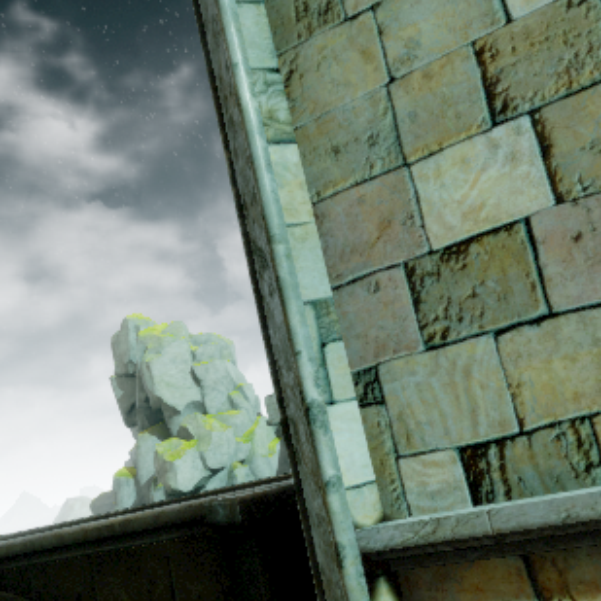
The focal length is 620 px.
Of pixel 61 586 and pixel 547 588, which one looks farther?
pixel 61 586

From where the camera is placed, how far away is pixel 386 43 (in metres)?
3.27

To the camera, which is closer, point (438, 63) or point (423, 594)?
point (423, 594)

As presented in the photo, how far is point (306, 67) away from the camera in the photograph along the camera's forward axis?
350 centimetres

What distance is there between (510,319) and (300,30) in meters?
1.99

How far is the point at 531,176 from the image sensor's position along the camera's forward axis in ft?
9.27

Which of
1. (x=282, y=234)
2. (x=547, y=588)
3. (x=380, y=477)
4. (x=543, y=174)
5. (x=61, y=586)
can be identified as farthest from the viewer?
(x=61, y=586)

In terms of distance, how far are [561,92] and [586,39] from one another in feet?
0.79

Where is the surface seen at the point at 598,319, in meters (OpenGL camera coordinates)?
(1.28, -0.09, -2.61)

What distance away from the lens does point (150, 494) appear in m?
44.1

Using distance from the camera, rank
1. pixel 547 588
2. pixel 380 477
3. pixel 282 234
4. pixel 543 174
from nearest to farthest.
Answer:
1. pixel 547 588
2. pixel 543 174
3. pixel 380 477
4. pixel 282 234

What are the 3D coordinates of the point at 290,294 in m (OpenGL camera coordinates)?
(-0.04, 0.02, -3.13)

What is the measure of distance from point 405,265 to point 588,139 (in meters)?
0.98

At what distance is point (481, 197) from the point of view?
9.61ft

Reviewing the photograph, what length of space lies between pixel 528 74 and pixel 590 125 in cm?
38

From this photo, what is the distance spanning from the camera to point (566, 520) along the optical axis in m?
2.46

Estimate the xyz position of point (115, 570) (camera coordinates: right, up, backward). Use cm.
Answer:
(-209, -309, -697)

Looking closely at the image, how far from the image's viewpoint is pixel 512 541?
8.63 ft

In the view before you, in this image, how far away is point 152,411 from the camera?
49.3 meters

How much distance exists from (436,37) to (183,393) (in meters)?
47.2

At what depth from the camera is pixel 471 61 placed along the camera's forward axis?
303 centimetres

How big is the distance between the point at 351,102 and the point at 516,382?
1.68m

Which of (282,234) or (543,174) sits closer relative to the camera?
(543,174)
